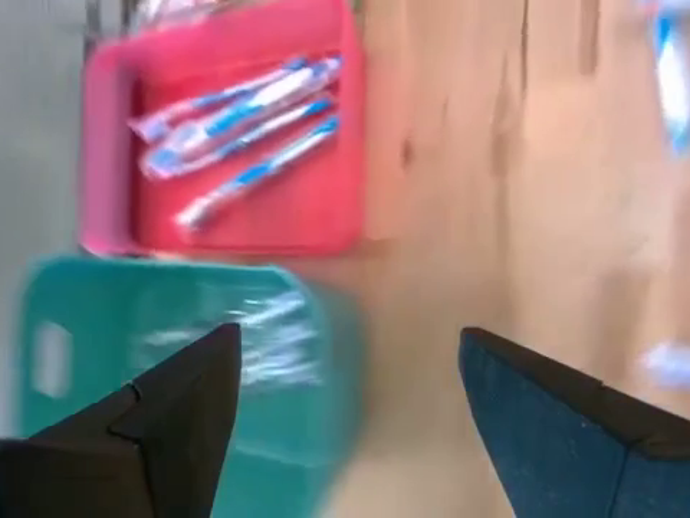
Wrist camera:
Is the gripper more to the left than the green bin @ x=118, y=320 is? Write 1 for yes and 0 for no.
0
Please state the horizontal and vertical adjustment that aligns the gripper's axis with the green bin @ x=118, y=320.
19.4 cm left, then 14.8 cm down
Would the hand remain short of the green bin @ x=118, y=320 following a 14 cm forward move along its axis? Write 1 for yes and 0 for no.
1
